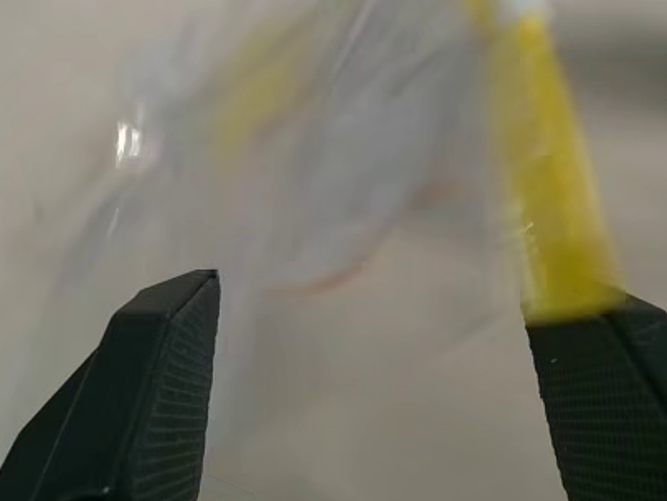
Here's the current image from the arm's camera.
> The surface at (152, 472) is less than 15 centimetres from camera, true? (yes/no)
Yes.
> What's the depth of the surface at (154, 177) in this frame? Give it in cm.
24.8
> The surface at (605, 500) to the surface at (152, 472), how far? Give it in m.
0.051
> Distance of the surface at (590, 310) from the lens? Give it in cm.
7.9
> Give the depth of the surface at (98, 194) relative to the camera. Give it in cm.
24.7
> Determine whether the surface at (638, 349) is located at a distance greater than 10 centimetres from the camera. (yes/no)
No.
